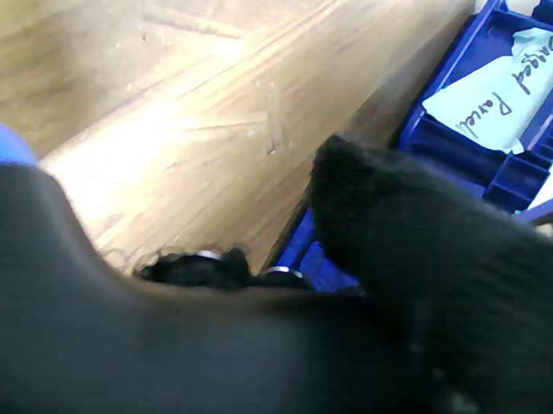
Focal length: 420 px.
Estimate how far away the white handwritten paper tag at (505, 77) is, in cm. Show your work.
Physical size ≈ 12.1 cm
Opposite edges: (467, 136), (537, 28)
Apparent size = √((537 − 467)² + (136 − 28)²) = 129 px
Distance from the camera = focal length × physical size ÷ apparent size = 420 × 12.1 ÷ 129 = 39.4 cm
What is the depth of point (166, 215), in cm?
21.0
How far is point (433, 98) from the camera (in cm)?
41.2
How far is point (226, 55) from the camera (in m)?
0.184
